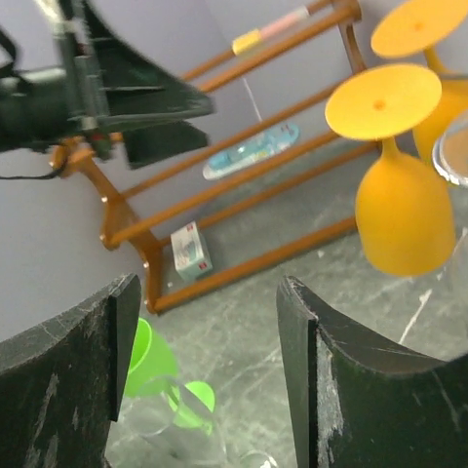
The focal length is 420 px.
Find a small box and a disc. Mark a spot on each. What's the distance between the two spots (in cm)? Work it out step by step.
Small box: pixel (191, 258), depth ≈ 73.8 cm
Disc: pixel (387, 97), depth ≈ 28.7 cm
Gap across the image ≈ 21.7 cm
Depth gap = 73.8 - 28.7 = 45.1 cm
Distance = √(gap across the image² + depth gap²) = √(21.7² + 45.1²) = 50.0 cm
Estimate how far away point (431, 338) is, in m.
0.502
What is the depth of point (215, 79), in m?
0.587
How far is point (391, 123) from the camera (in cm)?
27.0
